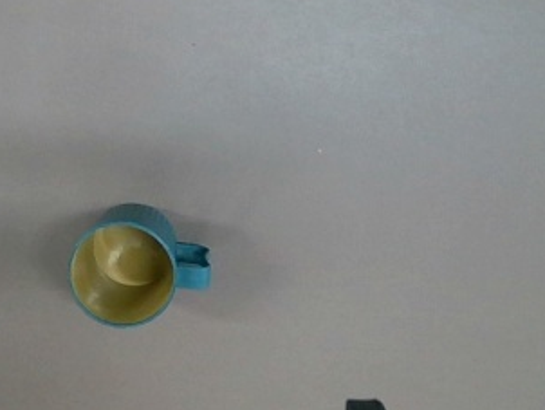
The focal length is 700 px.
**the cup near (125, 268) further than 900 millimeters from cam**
No

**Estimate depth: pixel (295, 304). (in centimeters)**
63.1

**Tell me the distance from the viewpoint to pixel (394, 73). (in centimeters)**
60.1

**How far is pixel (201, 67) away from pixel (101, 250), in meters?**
0.176

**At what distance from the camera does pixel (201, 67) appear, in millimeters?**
586

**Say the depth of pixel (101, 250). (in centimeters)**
57.9

